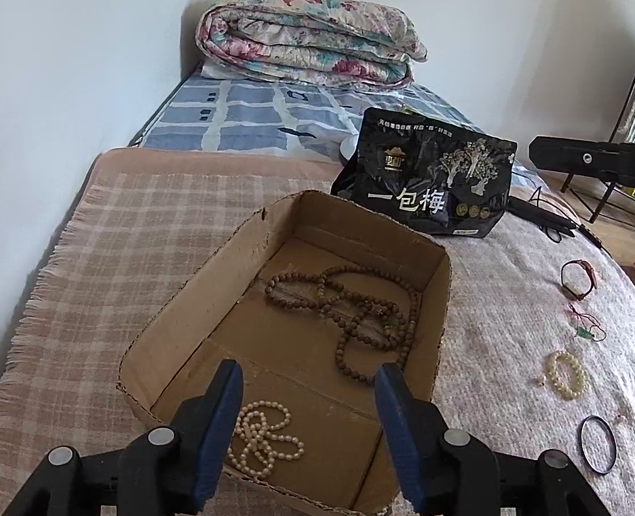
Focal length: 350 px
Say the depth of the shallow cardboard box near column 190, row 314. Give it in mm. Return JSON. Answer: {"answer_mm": 237}
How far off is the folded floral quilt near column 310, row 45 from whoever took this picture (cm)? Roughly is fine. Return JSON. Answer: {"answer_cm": 96}
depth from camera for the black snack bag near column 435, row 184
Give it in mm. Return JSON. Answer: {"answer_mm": 412}
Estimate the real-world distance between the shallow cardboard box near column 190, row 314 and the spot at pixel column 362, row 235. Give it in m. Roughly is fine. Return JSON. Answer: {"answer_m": 0.19}
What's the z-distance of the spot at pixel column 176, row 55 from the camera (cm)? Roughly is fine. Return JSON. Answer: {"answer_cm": 82}
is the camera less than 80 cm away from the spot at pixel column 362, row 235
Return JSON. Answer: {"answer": true}
